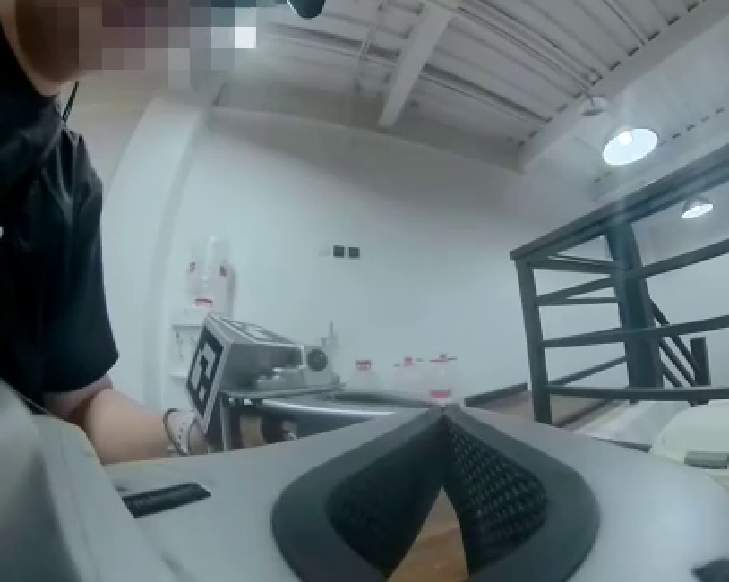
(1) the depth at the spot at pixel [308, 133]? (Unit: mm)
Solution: 2645
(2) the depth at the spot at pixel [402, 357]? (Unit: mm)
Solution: 2428
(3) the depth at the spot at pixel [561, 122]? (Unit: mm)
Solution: 2372
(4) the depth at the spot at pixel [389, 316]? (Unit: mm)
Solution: 2487
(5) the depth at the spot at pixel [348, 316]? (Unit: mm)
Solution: 2432
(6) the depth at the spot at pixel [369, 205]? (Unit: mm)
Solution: 2656
